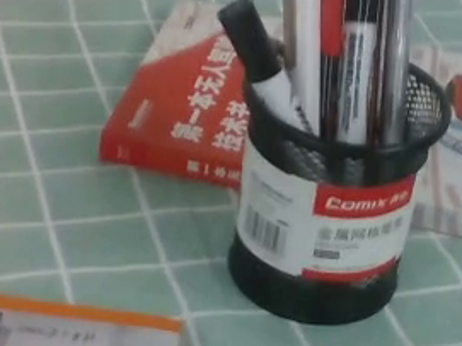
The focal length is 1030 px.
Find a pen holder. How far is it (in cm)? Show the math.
Pixel: (326, 208)
Endpoints: (242, 184), (413, 200)
Size in the image = √((413 − 242)² + (200 − 184)²) = 172 px
True size ≈ 7.8 cm
Depth = focal length × true size ÷ size in the image = 1030 × 7.8 ÷ 172 = 46.7 cm
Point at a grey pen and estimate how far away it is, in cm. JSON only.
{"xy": [394, 98], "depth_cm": 44.6}
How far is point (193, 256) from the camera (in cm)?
51.7
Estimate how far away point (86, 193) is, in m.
0.546
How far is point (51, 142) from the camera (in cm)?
57.8
